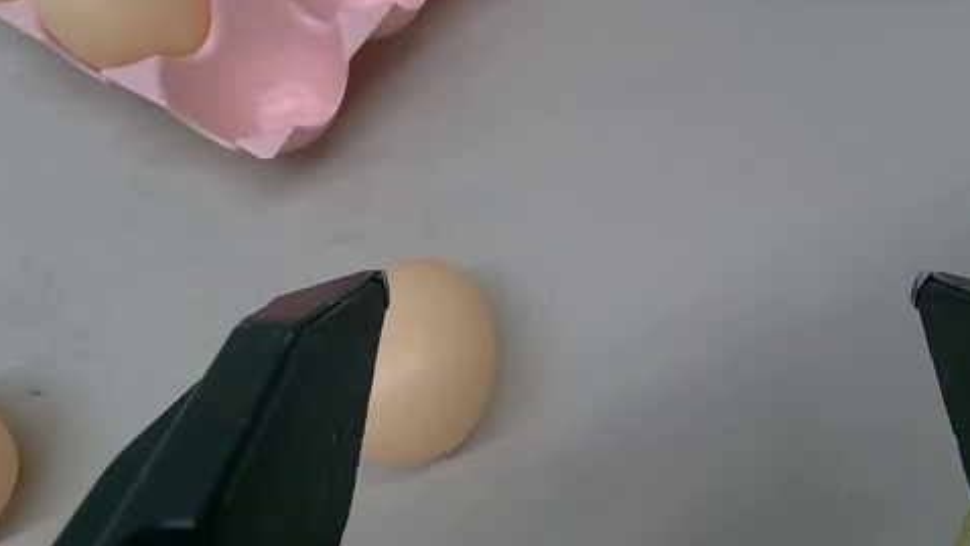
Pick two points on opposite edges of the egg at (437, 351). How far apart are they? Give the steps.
Real size ≈ 4.5 cm
Endpoints: (420, 464), (450, 267)
Size in the image = √((450 − 420)² + (464 − 267)²) = 199 px
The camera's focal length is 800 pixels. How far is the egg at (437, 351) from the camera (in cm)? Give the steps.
Distance = focal length × real size ÷ size in the image = 800 × 4.5 ÷ 199 = 18.1 cm
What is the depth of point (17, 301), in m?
0.21
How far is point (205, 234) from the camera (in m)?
0.22
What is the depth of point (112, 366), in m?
0.20
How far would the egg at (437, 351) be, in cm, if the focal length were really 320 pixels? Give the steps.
Distance = focal length × real size ÷ size in the image = 320 × 4.5 ÷ 199 = 7.2 cm
